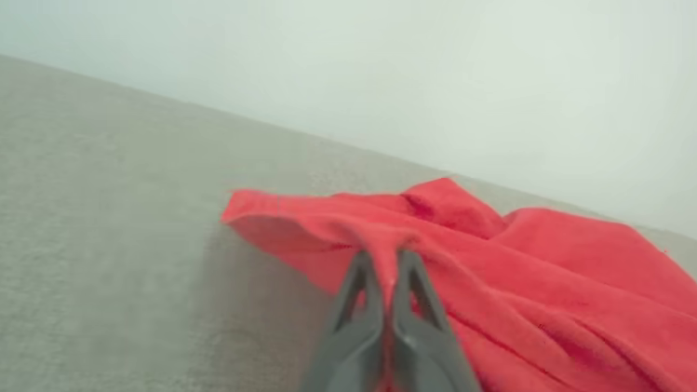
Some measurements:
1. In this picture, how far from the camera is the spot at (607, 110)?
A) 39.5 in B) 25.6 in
B
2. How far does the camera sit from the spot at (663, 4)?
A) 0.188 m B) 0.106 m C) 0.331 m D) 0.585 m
D
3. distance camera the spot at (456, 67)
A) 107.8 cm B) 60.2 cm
B
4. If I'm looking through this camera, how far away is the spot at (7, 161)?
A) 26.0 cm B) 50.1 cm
A
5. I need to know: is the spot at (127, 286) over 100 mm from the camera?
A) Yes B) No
A
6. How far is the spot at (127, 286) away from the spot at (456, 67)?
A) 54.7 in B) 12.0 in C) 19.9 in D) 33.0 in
C
